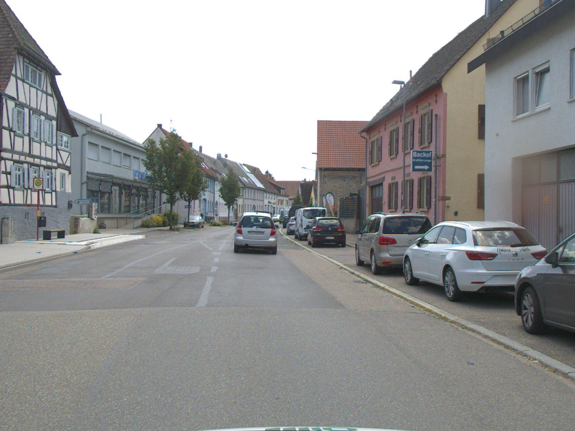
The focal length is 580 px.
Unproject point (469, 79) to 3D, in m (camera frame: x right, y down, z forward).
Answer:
(8.48, -6.05, 27.15)

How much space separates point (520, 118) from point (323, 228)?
11803 millimetres

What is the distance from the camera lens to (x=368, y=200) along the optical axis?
41.6 metres

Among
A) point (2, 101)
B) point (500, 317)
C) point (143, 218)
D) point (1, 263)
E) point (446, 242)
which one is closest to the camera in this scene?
point (500, 317)

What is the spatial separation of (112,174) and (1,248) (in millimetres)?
30075

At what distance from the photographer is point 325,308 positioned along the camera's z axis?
953cm

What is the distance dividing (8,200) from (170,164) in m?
27.7

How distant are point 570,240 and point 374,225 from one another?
9214 mm

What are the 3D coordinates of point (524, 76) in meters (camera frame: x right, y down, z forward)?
(8.05, -4.51, 19.81)

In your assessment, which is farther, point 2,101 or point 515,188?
point 2,101

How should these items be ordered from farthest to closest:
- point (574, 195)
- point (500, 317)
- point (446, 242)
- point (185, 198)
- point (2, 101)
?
point (185, 198) → point (2, 101) → point (574, 195) → point (446, 242) → point (500, 317)

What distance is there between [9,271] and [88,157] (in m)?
33.5

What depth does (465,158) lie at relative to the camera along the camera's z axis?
27158mm

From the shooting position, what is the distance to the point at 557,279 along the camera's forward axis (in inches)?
288

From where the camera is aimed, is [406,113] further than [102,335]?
Yes

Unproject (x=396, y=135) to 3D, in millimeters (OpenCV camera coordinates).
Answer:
(6462, -4528, 34517)

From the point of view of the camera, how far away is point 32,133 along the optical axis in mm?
29703

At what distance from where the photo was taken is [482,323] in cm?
849

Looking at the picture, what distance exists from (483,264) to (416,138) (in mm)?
21414

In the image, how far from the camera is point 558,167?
57.9 ft

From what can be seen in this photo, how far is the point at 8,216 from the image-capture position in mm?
27133

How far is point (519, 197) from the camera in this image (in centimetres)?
1989

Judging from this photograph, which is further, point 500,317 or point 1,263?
point 1,263
